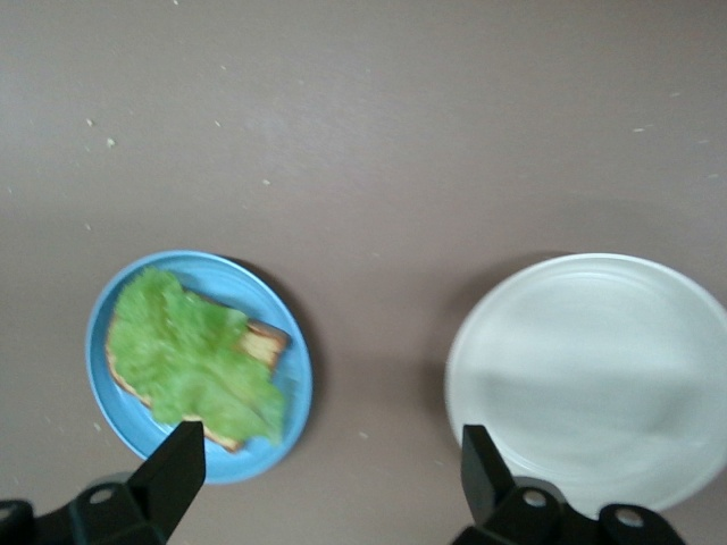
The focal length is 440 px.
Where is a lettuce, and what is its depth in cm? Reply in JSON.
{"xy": [173, 340], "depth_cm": 33.4}
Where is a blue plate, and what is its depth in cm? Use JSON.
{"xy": [210, 275], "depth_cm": 35.0}
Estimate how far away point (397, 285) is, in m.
0.343
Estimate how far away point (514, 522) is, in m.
0.096
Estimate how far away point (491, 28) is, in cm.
30.6
